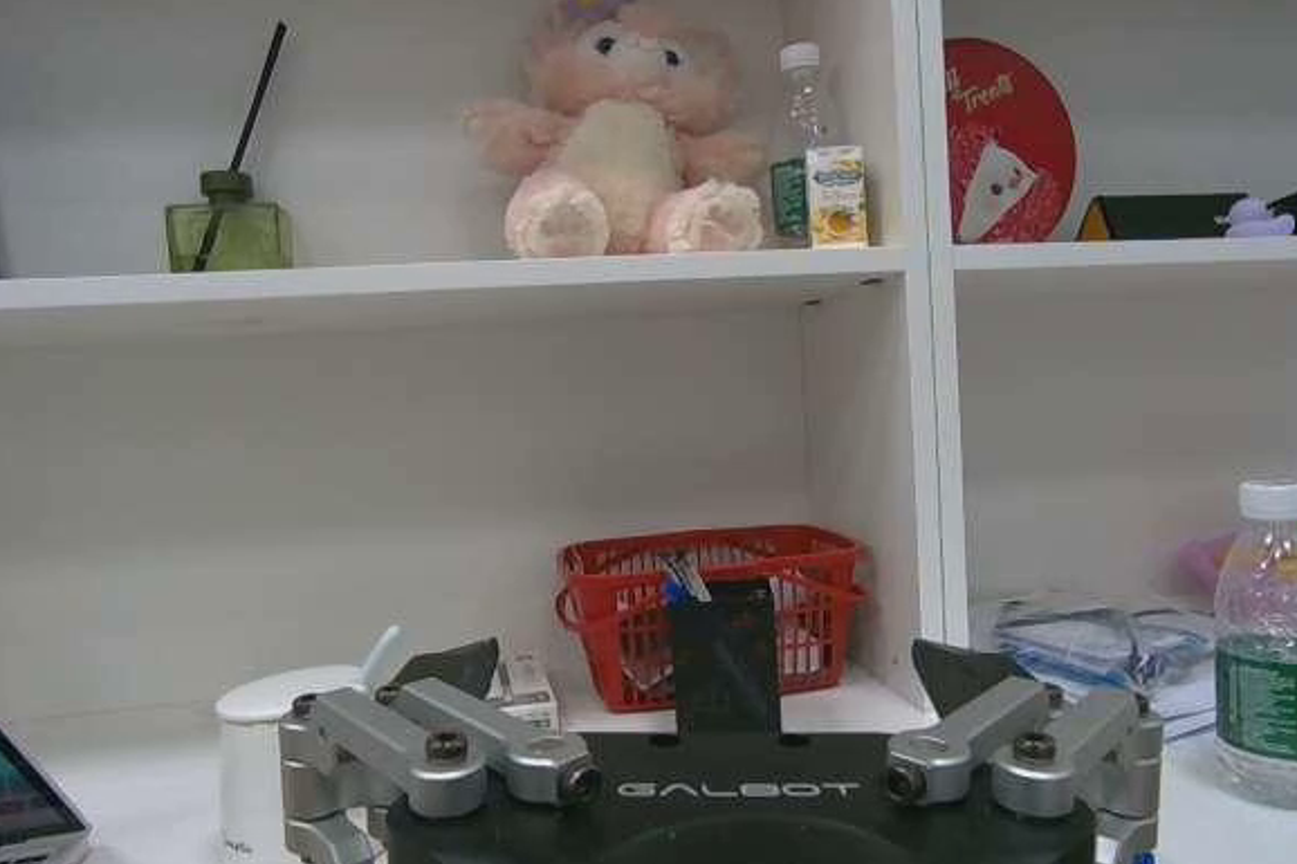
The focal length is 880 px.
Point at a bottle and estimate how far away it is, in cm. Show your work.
Location: (1275, 600)
Opposite edges: (1281, 483), (1281, 806)
Size in pixels = 806 - 483 = 323 px
Physical size ≈ 17.8 cm
Depth = focal length * physical size / size in pixels = 880 * 17.8 / 323 = 48.5 cm
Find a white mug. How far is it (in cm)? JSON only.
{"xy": [254, 831], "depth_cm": 45.7}
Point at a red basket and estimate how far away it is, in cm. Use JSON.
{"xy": [613, 604], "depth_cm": 67.3}
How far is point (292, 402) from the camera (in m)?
0.792
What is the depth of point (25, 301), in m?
0.535
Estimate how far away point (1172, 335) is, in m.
0.941
